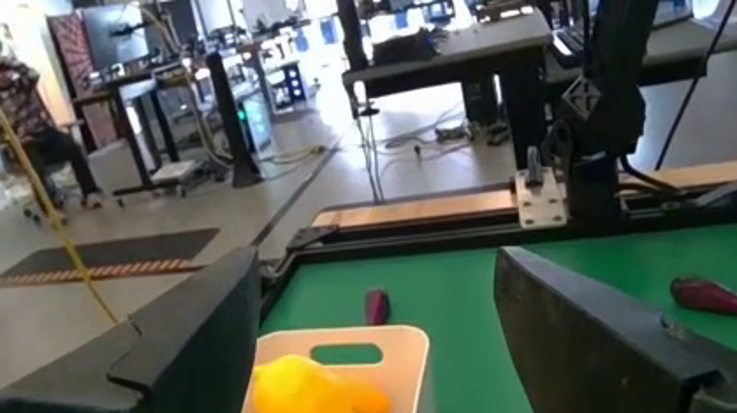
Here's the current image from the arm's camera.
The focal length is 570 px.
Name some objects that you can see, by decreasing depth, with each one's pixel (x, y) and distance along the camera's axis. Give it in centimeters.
- black desk: [120, 92]; 386.6 cm
- black desk: [512, 48]; 117.1 cm
- purple eggplant: [377, 301]; 57.1 cm

